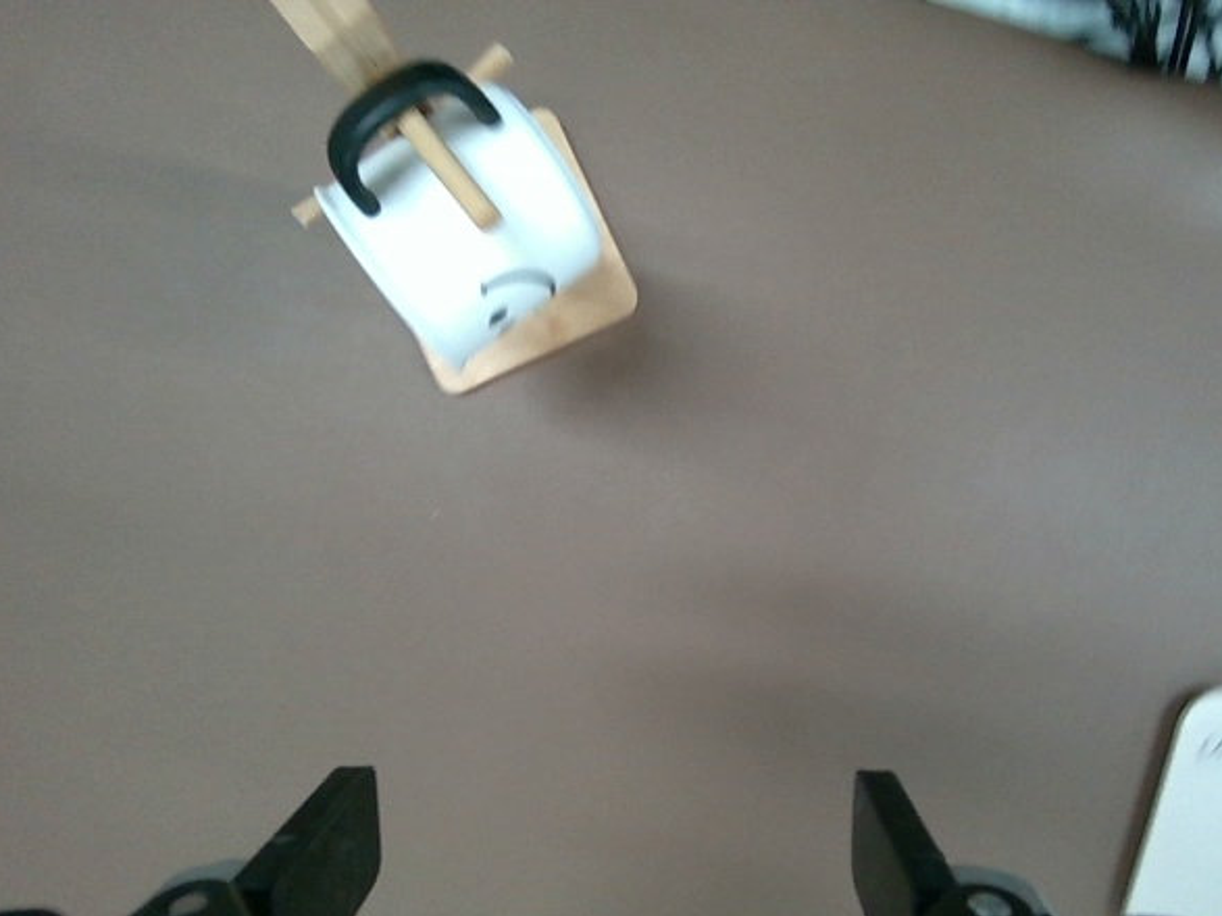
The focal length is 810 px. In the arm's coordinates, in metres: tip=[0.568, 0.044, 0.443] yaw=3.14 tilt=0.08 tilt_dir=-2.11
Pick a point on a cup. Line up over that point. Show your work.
Cup: at (456, 244)
Spot straight below the gripper: (631, 578)
Gap right in the picture ≈ -0.062 m
Gap up in the picture ≈ 0.162 m
Picture right, in the arm's axes = (cos(yaw), sin(yaw)) = (cos(3.14), sin(3.14)) = (-1.000, 0.002)
Picture up, in the arm's axes = (-sin(yaw), cos(yaw)) = (-0.002, -1.000)
Move = gap right × picture right + gap up × picture up = -0.062 × (-1.000, 0.002) + 0.162 × (-0.002, -1.000) = (0.062, -0.162) m
Goal = tip + move = (0.568, 0.044) + (0.062, -0.162) = (0.630, -0.118) m
Distance to move = √(0.062² + (-0.162)²) = 0.173 m
Lined up already (within 0.02 m)? 0.173 ≥ 0.02, so no
